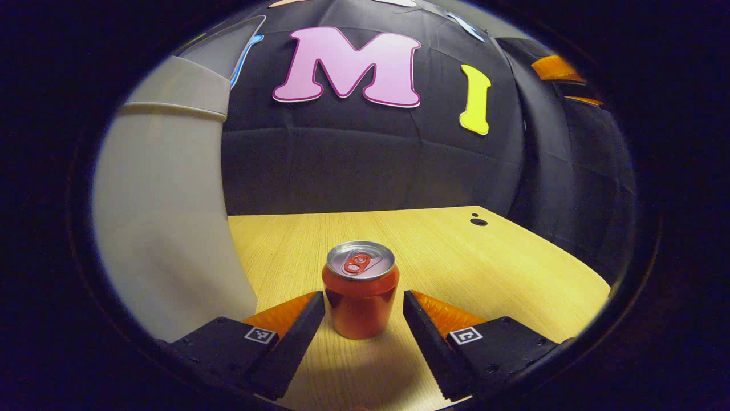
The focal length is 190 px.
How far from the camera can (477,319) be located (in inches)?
3.06

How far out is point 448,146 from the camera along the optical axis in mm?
477

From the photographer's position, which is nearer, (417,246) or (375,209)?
(417,246)

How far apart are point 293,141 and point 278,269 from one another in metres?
0.313

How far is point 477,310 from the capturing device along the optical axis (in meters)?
0.186

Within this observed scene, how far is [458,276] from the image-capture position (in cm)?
26.4

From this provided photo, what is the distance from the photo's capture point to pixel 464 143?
48.3 centimetres

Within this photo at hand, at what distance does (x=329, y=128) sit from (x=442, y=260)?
0.403 meters

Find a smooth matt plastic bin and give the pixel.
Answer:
(165,217)

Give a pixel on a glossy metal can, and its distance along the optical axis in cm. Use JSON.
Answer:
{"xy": [360, 291], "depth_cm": 12.1}

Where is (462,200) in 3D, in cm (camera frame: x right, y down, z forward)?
(36.0, -4.8, 60.5)

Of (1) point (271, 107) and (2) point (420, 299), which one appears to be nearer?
(2) point (420, 299)

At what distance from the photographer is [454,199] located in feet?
1.941

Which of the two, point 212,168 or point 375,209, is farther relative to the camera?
point 375,209

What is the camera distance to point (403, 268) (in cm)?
29.2

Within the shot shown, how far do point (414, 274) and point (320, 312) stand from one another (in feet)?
0.647

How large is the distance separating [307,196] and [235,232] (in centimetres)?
21.8

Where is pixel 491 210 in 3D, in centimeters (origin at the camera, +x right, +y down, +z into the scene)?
(57.9, -0.3, 69.0)

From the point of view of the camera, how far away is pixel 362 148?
1.391 ft

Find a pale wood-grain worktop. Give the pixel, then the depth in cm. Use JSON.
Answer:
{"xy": [456, 263], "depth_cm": 30.2}
